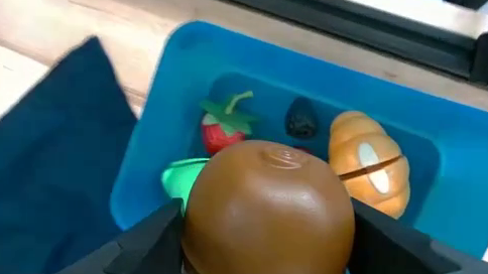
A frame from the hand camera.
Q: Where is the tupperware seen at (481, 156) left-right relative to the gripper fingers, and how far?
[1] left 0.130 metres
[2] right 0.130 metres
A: 2
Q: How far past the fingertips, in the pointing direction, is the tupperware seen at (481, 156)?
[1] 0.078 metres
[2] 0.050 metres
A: 1
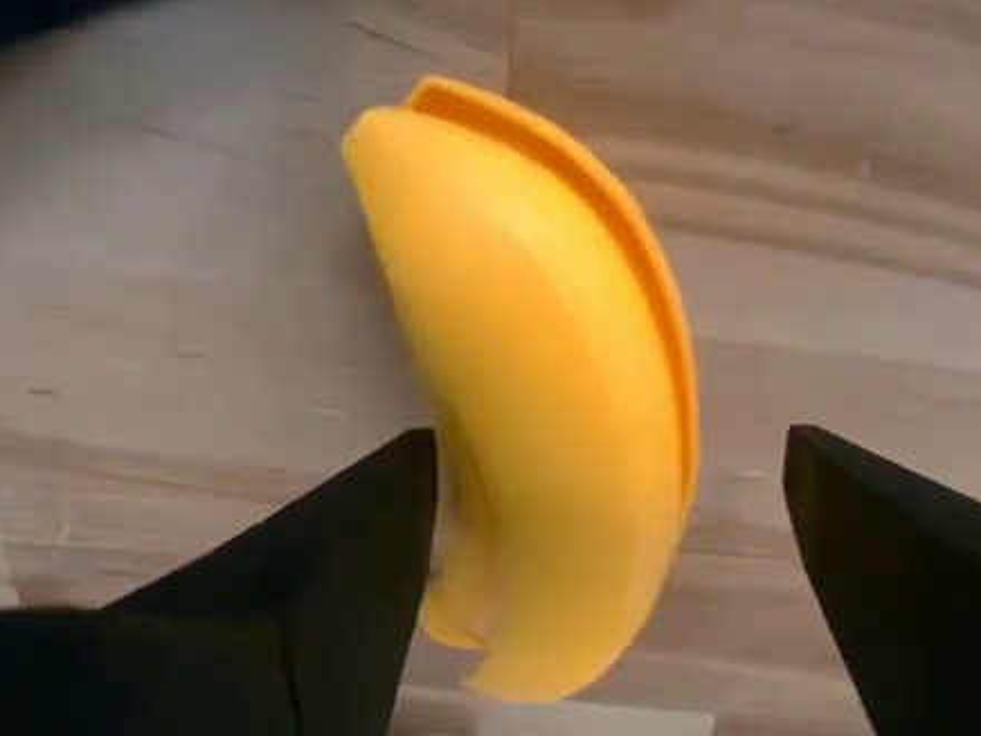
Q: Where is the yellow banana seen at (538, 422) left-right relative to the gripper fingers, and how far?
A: left 0.012 metres
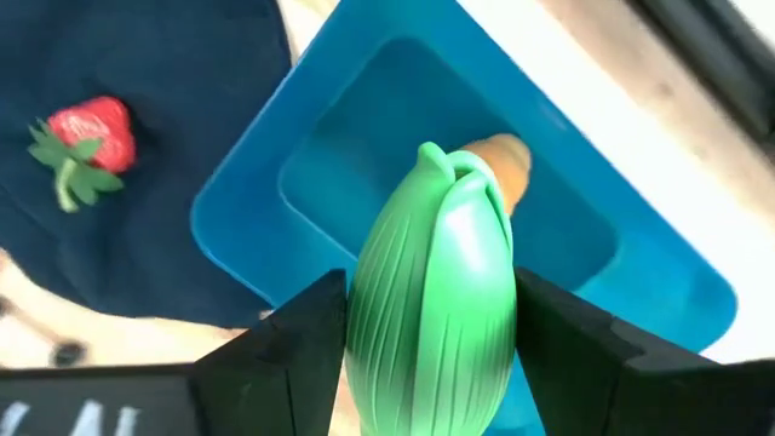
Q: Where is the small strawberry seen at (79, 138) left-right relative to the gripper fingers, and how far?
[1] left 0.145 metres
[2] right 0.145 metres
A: 1
